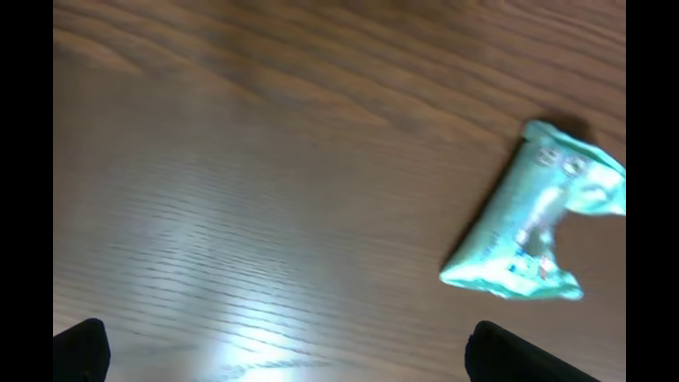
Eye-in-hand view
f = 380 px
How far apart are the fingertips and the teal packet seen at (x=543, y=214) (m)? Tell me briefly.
approx 0.216 m

